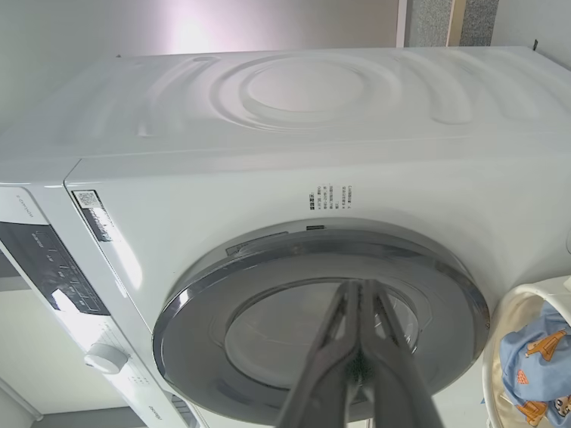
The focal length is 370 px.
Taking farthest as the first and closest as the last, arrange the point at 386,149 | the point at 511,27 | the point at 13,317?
the point at 13,317, the point at 511,27, the point at 386,149

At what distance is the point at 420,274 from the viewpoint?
1.425ft

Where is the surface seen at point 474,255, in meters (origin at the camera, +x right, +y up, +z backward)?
(0.252, -0.055, -0.464)

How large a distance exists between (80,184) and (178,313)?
0.178 metres

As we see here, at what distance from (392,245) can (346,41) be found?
1002mm

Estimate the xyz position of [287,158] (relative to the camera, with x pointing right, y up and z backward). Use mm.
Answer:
(3, 59, -409)

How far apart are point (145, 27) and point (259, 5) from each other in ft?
1.109

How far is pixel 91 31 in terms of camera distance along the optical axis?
1.208 meters

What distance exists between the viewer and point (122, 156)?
1.459 feet

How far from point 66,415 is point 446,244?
2.188 m

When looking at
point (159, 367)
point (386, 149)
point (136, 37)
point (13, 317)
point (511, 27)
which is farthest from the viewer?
point (13, 317)

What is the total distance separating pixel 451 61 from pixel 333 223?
0.441 meters

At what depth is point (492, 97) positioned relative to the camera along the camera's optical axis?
509 millimetres

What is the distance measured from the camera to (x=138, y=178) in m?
0.411

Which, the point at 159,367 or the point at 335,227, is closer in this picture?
the point at 335,227

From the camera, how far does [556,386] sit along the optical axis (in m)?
0.376

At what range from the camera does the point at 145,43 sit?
123.0 centimetres

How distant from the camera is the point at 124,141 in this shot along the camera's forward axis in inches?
18.61

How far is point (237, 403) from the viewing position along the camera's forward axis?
26.10 inches

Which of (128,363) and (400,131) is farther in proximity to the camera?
(128,363)

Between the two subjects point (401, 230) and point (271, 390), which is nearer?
point (401, 230)

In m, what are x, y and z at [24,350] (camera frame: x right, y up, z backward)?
(-1.013, -0.540, -1.626)

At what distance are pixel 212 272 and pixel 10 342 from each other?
1.572 m
